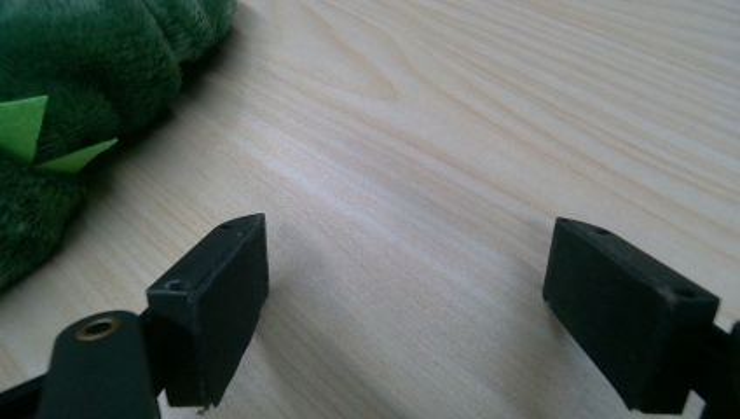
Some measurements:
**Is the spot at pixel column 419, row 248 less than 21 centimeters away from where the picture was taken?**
Yep.

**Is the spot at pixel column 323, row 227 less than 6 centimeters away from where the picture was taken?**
Nope.

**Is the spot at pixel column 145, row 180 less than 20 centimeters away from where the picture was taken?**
Yep.

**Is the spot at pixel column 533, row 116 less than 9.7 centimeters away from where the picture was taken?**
Nope.

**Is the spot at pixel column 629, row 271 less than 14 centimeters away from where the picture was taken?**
Yep.

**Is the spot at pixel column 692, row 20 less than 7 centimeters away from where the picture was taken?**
Nope.

